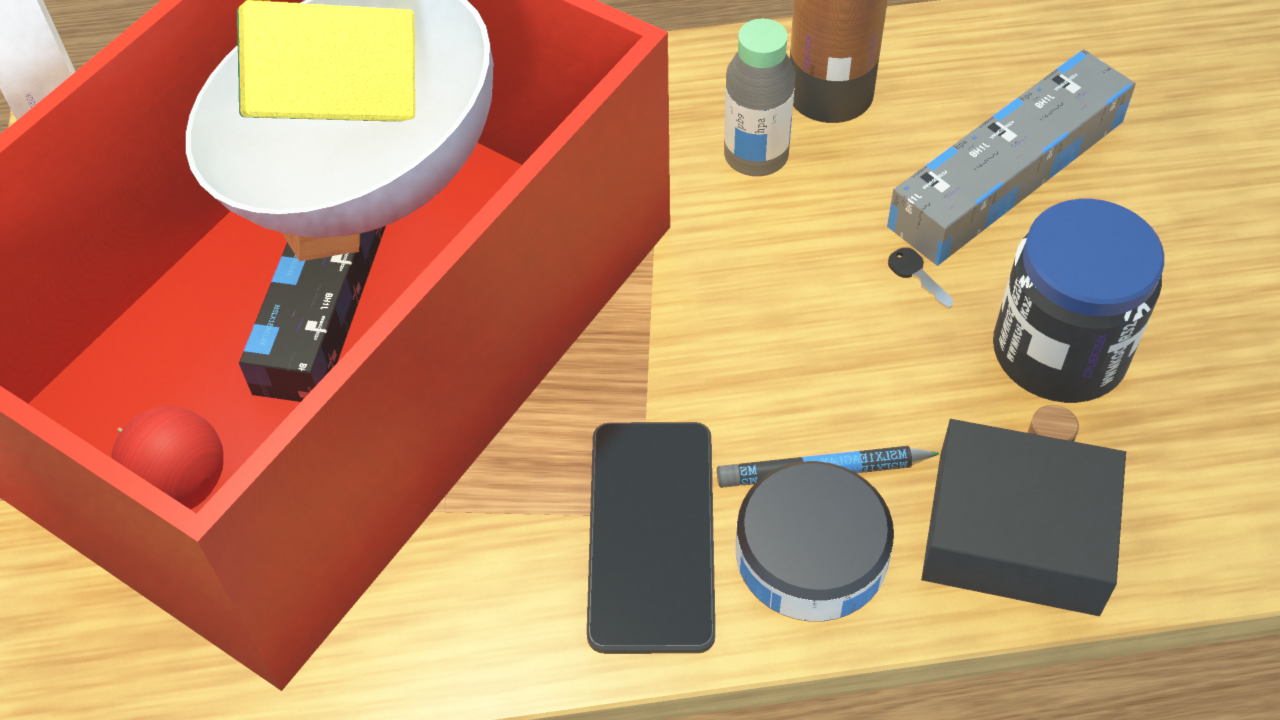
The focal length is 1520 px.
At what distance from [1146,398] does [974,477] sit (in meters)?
0.146

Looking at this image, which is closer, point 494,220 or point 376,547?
point 494,220

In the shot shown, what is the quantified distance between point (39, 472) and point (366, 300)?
250mm

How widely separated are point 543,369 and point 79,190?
286 mm

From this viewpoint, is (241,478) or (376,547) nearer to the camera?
(241,478)

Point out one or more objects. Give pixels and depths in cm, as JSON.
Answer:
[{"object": "phone", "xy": [651, 539], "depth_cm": 84.8}]

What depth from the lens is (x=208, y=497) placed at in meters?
0.876

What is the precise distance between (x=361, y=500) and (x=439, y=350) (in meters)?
0.088

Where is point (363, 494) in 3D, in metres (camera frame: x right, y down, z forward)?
(-0.143, 0.070, 0.787)

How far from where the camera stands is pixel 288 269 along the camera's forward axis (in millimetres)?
925

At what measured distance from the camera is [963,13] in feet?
3.587

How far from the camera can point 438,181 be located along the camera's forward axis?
816 millimetres

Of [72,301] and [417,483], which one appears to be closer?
[417,483]

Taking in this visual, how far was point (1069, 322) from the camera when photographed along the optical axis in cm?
83.6

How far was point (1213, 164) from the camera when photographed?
3.300 feet

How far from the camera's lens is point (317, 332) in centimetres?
89.8

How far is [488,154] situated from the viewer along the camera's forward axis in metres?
1.022

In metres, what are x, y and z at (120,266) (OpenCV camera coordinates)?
(-0.318, -0.057, 0.931)
